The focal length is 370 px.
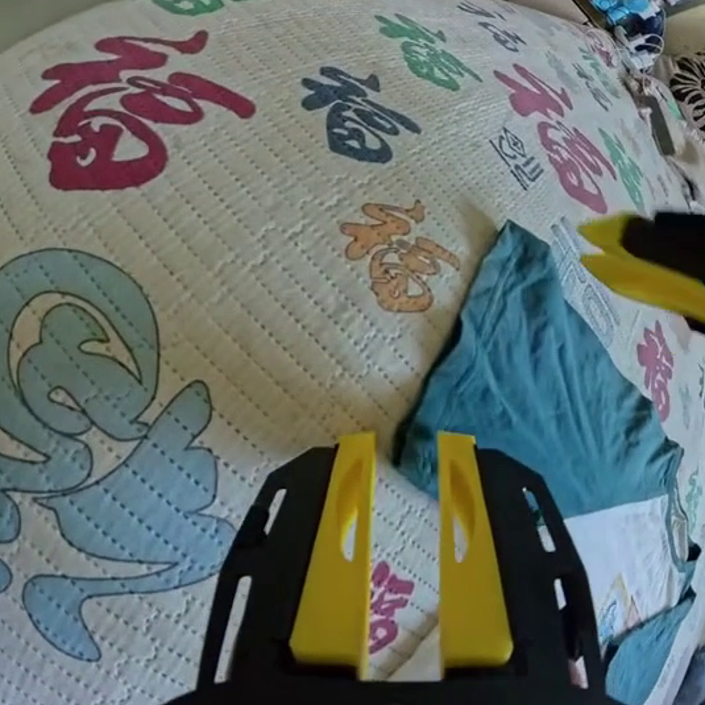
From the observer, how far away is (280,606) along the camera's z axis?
61mm

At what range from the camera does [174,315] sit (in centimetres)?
15.2

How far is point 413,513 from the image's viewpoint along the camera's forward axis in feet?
0.576

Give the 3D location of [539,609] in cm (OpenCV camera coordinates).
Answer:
(3.5, 4.8, 5.3)

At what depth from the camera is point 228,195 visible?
172mm

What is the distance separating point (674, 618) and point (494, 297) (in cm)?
52.4

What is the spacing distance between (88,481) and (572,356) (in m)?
0.306

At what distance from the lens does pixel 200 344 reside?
0.154 m

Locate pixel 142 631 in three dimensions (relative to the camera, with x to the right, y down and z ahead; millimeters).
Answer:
(-94, 109, 113)

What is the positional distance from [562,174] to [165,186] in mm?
360

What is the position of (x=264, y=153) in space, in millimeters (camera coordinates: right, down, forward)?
(-48, -106, 184)

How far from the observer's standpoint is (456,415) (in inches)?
7.64

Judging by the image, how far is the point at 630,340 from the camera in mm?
329

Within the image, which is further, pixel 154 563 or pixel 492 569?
pixel 154 563

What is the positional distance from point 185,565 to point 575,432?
10.49 inches

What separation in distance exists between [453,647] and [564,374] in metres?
0.243

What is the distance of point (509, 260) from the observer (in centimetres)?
23.8

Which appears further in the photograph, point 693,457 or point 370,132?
point 693,457

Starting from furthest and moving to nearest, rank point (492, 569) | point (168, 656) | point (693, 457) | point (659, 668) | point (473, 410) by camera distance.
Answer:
point (693, 457) > point (659, 668) > point (473, 410) > point (168, 656) > point (492, 569)

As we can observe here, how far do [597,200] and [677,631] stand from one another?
2.060 ft

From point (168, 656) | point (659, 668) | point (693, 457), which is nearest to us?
point (168, 656)

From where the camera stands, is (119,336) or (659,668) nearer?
(119,336)

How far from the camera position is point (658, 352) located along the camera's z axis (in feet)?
1.203
